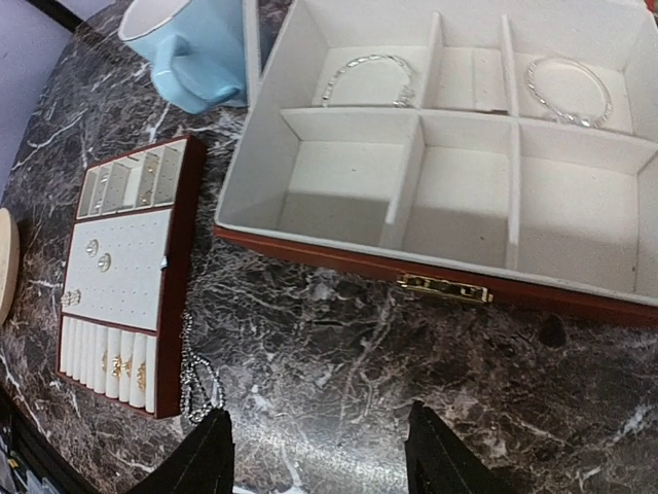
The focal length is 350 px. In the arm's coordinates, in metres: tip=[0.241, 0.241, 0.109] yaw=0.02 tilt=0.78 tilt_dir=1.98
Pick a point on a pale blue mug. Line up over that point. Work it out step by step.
Pale blue mug: at (188, 38)
Where the gripper would land: (383, 385)
Error right in the picture ~ -0.083 m
Error up in the picture ~ 0.190 m
Picture right, in the arm's axes = (cos(yaw), sin(yaw)) = (cos(0.02), sin(0.02)) = (1.000, 0.020)
Picture up, in the arm's axes = (-sin(yaw), cos(yaw)) = (-0.020, 1.000)
Move = error right * picture right + error up * picture up = -0.083 * (1.000, 0.020) + 0.190 * (-0.020, 1.000) = (-0.087, 0.188) m
New position = tip + move = (0.241, 0.241) + (-0.087, 0.188) = (0.154, 0.429) m
Length of the move = sqrt((-0.087)**2 + 0.188**2) = 0.207 m
Lined up already (within 0.02 m)? 0.207 >= 0.02, so no
